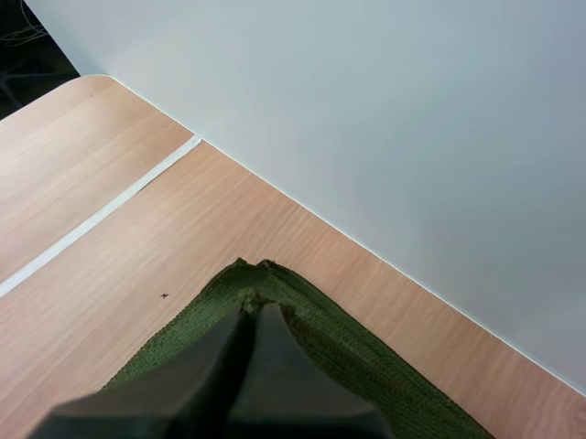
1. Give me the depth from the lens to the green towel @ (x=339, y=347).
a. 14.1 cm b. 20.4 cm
b.
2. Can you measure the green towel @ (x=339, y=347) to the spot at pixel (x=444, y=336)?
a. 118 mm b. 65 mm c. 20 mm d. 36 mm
b.
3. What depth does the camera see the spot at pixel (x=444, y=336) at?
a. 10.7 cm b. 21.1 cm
b.
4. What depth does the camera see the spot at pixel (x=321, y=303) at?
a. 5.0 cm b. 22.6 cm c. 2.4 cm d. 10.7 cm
b.
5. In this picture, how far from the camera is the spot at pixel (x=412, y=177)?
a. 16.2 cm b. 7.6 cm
a.
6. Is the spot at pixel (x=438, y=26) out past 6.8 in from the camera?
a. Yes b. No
b.
